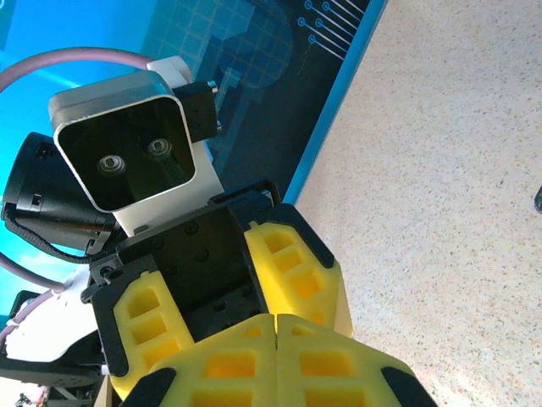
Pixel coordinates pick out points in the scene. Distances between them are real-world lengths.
distance from the spot at (489,368) to the spot at (211,53) is roughly 26.8in
The vector from the spot at (150,174) to the spot at (218,70) has a length of 24.5in.
The camera sees the spot at (218,70) at a depth of 27.0in.
The 3D distance between the spot at (242,327) and the spot at (144,300) comes to 2.3in.
